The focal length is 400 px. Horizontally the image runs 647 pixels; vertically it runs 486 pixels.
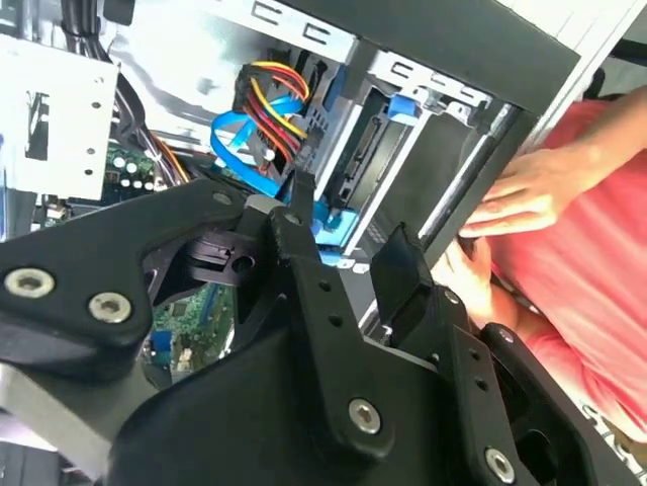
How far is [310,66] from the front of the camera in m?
0.269

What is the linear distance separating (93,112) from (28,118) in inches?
0.87

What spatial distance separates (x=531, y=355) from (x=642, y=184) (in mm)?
629

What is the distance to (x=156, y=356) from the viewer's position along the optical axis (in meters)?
0.448

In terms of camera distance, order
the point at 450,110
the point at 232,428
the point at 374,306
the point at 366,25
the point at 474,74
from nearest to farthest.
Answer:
the point at 232,428 → the point at 366,25 → the point at 474,74 → the point at 450,110 → the point at 374,306

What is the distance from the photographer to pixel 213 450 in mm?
55

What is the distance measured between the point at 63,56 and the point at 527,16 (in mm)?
418

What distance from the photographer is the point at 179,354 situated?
468mm

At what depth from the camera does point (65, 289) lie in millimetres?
62

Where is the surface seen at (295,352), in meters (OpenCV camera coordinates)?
(-0.005, 0.021, 0.076)

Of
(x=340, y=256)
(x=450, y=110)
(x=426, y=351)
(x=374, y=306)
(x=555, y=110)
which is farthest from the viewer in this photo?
(x=555, y=110)

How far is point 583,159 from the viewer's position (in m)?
0.508

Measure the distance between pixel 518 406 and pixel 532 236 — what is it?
2.182 ft

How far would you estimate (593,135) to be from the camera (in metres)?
0.521

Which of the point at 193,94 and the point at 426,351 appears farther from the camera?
the point at 193,94

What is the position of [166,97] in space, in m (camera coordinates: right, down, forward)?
(-0.124, -0.115, 0.319)

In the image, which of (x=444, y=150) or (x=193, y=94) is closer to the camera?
(x=444, y=150)

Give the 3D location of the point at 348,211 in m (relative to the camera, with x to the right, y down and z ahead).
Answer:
(0.017, -0.019, 0.250)

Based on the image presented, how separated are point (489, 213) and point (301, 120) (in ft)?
0.973

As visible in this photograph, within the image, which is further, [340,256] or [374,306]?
[374,306]

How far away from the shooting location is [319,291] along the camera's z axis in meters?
0.085

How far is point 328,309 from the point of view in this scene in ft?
0.267
